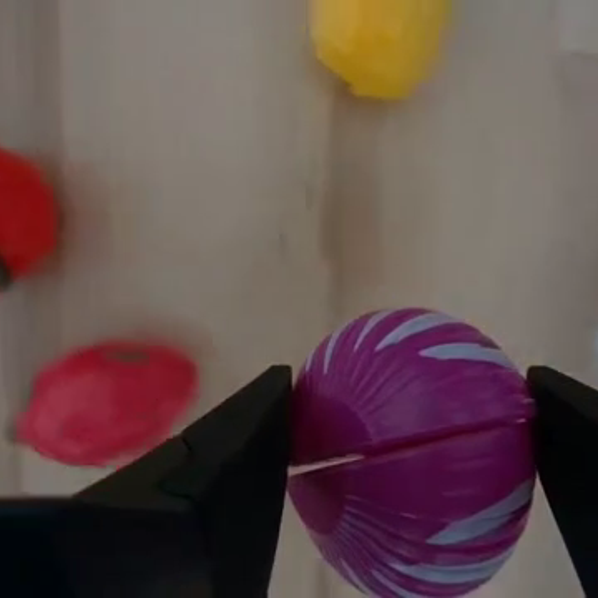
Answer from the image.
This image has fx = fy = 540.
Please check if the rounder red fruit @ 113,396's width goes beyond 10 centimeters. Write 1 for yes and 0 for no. 0
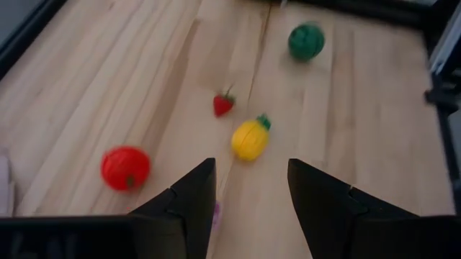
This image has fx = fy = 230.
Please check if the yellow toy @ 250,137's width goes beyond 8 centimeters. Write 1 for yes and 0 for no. 0
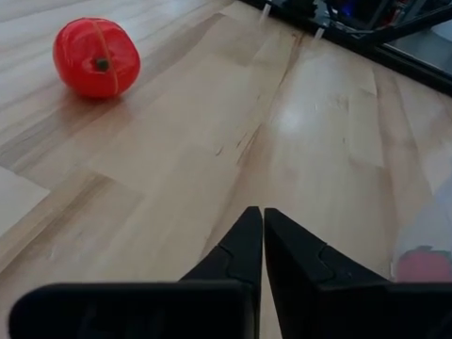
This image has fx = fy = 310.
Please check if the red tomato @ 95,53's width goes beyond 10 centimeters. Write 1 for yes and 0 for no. 0
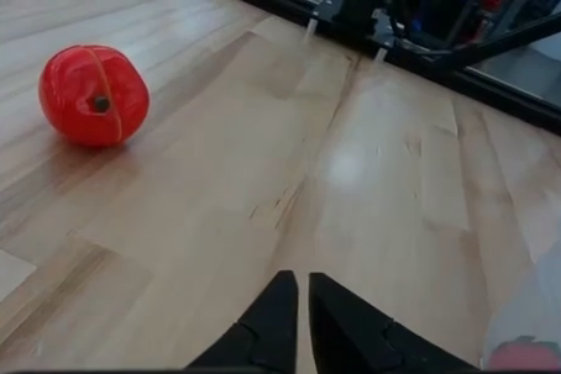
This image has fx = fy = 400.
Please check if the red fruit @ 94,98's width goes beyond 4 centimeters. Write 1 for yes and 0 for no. 1
